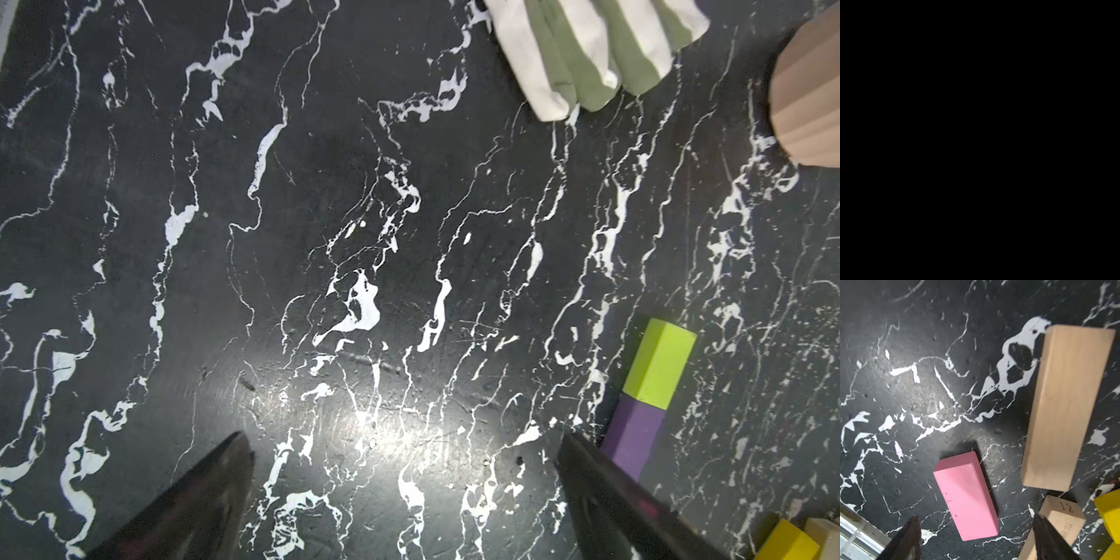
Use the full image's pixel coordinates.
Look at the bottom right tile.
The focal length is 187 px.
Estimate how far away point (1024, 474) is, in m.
0.121
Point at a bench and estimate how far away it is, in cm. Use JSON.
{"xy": [864, 336], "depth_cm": 11.4}
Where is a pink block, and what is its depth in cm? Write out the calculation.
Location: (966, 496)
Opposite edges: (953, 455), (981, 538)
Span in the image = sqrt((981 - 953)^2 + (538 - 455)^2) = 88 px
Physical span ≈ 6.3 cm
Depth = focal length * physical span / span in the image = 187 * 6.3 / 88 = 13.4 cm
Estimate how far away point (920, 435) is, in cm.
13.3
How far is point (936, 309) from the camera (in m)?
0.105
